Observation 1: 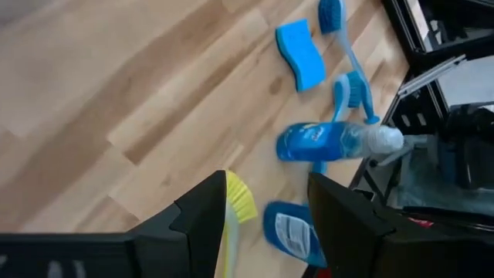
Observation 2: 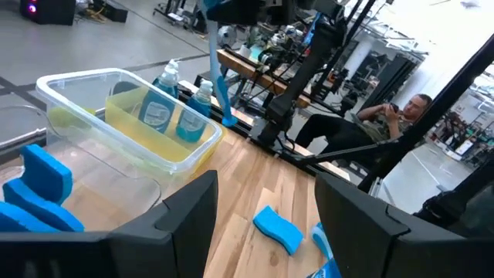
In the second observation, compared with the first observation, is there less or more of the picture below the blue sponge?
less
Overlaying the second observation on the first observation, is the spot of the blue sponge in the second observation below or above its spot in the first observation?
below
